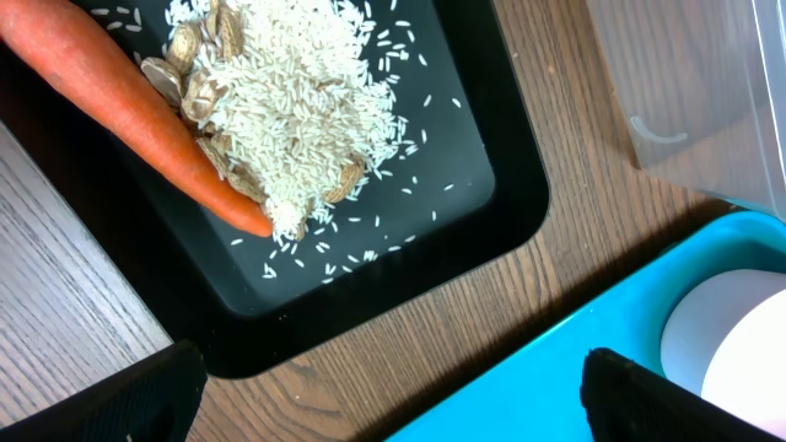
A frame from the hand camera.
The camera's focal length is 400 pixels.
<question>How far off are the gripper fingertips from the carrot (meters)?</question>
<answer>0.170</answer>
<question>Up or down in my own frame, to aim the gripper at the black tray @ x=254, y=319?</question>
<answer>down</answer>
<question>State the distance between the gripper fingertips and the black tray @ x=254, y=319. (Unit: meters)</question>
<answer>0.148</answer>
